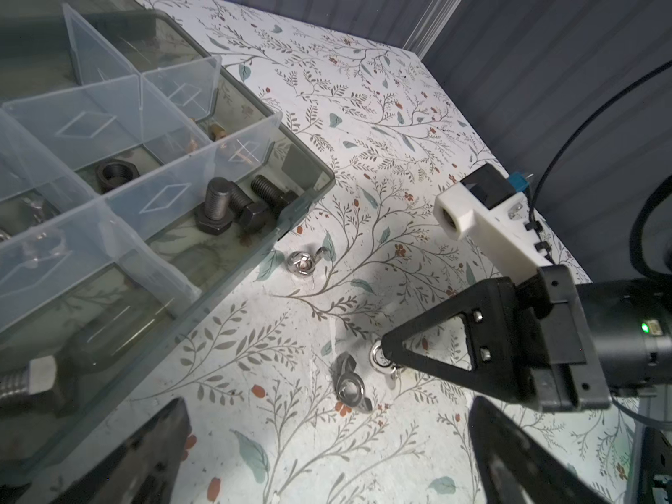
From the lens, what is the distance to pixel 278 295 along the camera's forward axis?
215 millimetres

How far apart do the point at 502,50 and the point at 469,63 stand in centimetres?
6.5

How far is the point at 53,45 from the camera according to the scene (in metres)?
0.183

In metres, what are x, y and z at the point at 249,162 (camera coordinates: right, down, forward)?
(-0.072, -0.069, 0.232)

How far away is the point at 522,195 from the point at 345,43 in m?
0.448

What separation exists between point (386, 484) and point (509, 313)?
13.3cm

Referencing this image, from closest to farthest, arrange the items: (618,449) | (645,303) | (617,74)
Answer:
(645,303)
(618,449)
(617,74)

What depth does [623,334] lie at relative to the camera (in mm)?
144

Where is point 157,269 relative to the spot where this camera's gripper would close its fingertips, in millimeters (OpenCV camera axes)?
(-86, -42, 43)

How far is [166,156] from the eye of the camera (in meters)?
0.208

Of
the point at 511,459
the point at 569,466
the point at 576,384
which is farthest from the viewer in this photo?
the point at 569,466

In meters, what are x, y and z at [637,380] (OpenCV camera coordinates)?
(0.151, 0.060, 0.145)

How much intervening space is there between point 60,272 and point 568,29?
0.738m

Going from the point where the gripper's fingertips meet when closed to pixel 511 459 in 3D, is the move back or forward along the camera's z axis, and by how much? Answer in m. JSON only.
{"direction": "back", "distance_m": 0.020}

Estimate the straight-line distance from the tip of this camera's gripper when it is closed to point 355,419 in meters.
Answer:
0.122

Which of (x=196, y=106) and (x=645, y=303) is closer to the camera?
(x=645, y=303)

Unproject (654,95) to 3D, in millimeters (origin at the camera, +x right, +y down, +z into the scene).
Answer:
(480, -222, 440)

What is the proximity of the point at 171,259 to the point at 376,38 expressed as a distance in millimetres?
627

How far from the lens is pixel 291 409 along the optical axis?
0.183 m

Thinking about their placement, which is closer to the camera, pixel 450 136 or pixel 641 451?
pixel 641 451

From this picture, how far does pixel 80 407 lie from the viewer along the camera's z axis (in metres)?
0.135

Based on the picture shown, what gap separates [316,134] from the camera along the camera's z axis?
332mm

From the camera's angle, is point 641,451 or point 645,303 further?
point 641,451

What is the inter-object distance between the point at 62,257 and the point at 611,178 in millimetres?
710

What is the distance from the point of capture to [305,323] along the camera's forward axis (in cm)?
21.5

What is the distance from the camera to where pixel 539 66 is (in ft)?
1.745

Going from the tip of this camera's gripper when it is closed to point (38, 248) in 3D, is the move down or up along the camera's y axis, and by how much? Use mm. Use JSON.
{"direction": "up", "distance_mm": 52}
